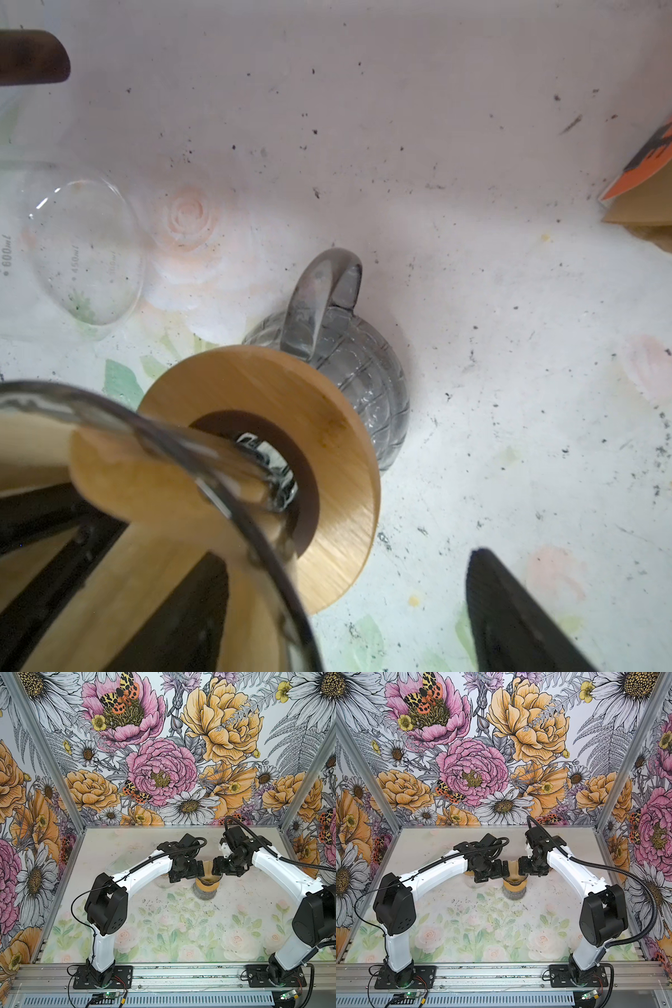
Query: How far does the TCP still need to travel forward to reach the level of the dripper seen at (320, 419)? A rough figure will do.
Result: about 4 cm
